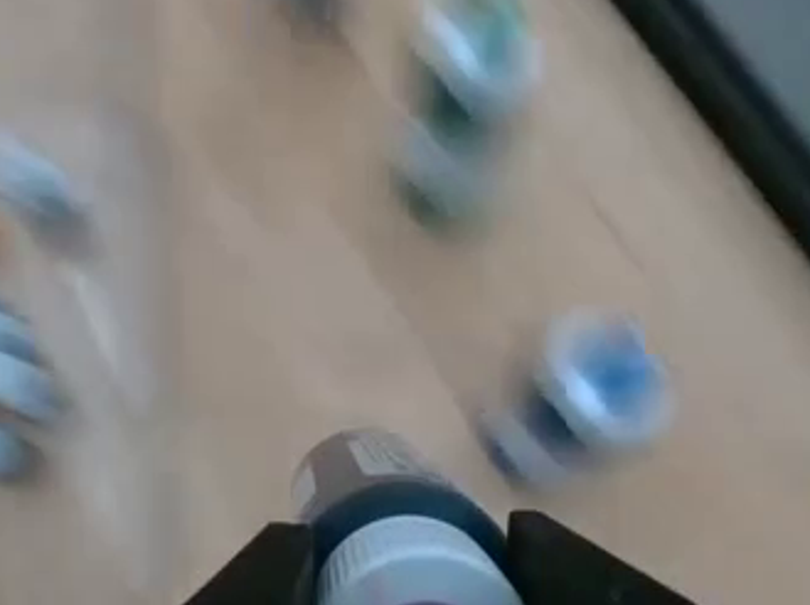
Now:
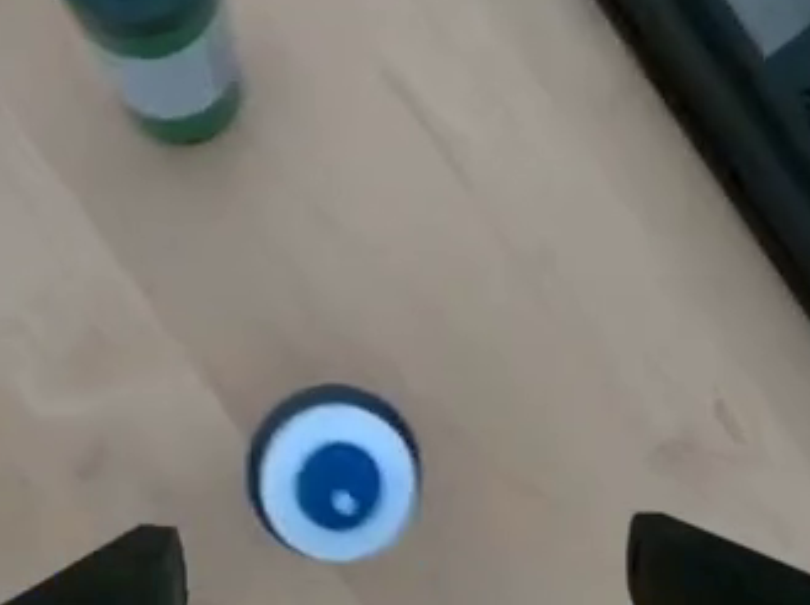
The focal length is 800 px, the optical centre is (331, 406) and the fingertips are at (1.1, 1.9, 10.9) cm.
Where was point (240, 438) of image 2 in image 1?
[468, 426]
